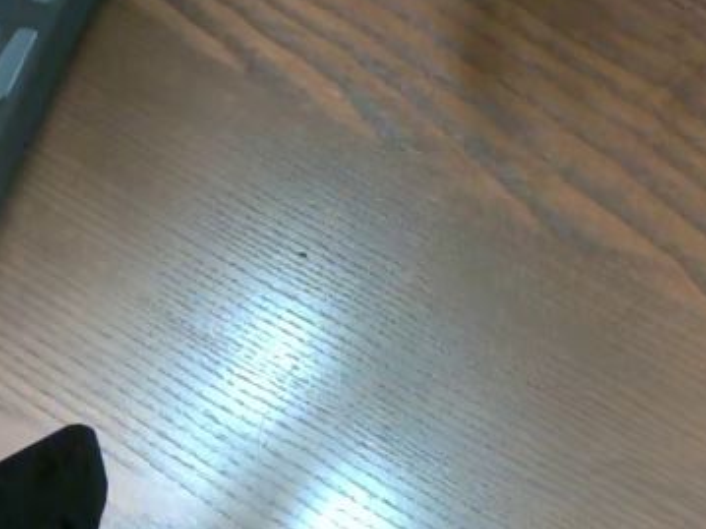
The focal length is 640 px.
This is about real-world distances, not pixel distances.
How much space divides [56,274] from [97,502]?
0.21m

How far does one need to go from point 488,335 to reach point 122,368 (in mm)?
158

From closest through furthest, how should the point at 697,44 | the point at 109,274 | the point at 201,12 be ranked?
the point at 697,44, the point at 201,12, the point at 109,274

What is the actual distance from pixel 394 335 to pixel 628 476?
0.12 metres

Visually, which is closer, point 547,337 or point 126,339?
point 547,337

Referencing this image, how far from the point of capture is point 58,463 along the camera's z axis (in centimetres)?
8.9

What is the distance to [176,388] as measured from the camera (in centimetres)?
28.6

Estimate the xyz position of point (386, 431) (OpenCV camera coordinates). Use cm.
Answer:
(1.5, 7.1, 27.5)

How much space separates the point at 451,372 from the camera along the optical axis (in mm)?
266

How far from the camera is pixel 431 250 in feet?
0.84

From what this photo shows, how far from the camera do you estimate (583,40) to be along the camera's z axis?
0.764 ft

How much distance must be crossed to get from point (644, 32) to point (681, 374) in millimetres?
137

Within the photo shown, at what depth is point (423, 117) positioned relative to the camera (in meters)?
0.25

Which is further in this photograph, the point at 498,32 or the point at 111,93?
the point at 111,93

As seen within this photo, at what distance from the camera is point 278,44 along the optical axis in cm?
25.0

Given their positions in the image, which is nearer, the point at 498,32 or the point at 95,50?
the point at 498,32

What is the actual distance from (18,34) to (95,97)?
0.06m

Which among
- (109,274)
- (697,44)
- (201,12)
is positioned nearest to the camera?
(697,44)

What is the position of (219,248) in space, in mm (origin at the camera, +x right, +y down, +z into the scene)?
(-55, -7, 270)

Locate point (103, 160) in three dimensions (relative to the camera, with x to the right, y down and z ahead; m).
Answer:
(-0.102, -0.043, 0.270)

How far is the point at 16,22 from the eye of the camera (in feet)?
0.66

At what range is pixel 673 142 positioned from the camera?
0.771ft

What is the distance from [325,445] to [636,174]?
0.562 ft
